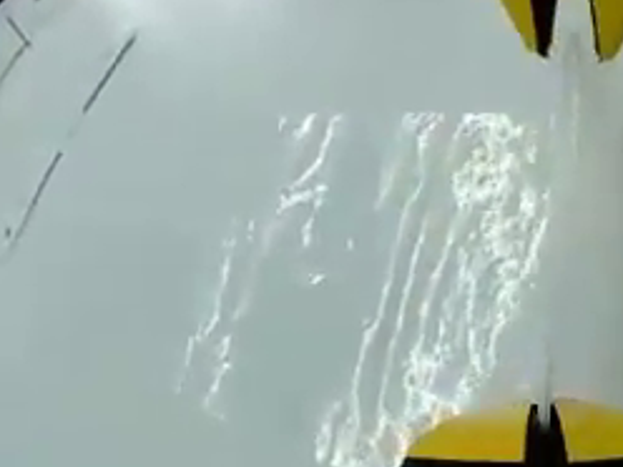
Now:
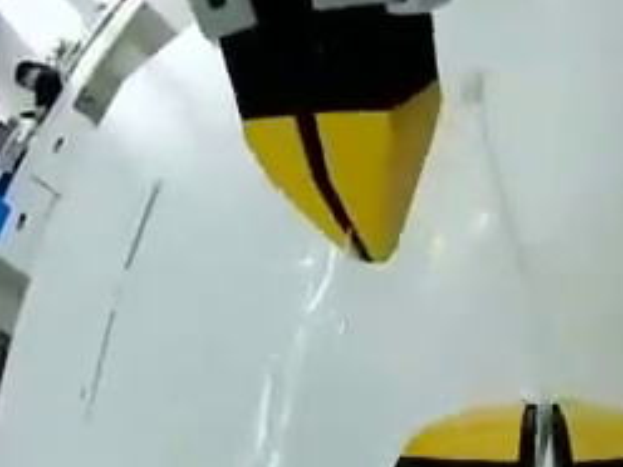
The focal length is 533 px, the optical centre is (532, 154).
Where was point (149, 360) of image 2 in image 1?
[85, 206]
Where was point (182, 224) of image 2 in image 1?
[152, 76]
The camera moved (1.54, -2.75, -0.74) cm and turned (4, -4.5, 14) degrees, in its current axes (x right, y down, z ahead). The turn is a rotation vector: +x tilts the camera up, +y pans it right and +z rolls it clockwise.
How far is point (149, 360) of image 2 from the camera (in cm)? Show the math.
Same point in image 1: (85, 206)
Lens distortion: too large to triangulate
Estimated depth ≈ 32.7 cm
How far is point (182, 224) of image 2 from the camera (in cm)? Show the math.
Same point in image 1: (152, 76)
Lens distortion: too large to triangulate
Estimated depth ≈ 41.7 cm
